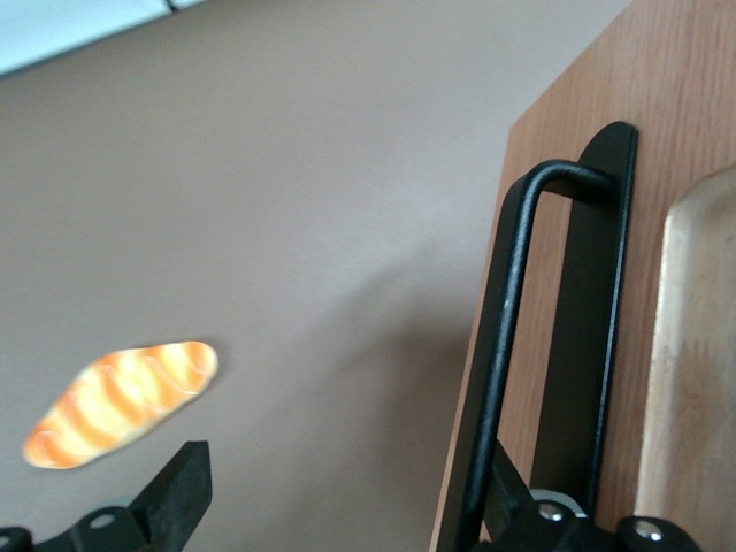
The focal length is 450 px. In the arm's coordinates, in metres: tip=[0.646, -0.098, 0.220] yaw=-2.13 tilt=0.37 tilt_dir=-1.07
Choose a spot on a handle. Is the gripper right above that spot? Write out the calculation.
Handle: pixel (596, 183)
Going straight down, the gripper lands at: (308, 386)
Offset right in the image: about 0.082 m
Offset up in the image: about 0.081 m
Image right, in the arm's axes = (cos(yaw), sin(yaw)) = (cos(-2.13), sin(-2.13)) = (-0.531, -0.848)
Image up, in the arm's axes = (-sin(yaw), cos(yaw)) = (0.848, -0.531)
Move = offset right * image right + offset up * image up = 0.082 * (-0.531, -0.848) + 0.081 * (0.848, -0.531) = (0.025, -0.113) m
Goal = tip + move = (0.646, -0.098) + (0.025, -0.113) = (0.671, -0.211) m
Distance to move = sqrt(0.025^2 + (-0.113)^2) = 0.116 m
Lined up (within 0.02 m)? 0.116 >= 0.02, so no
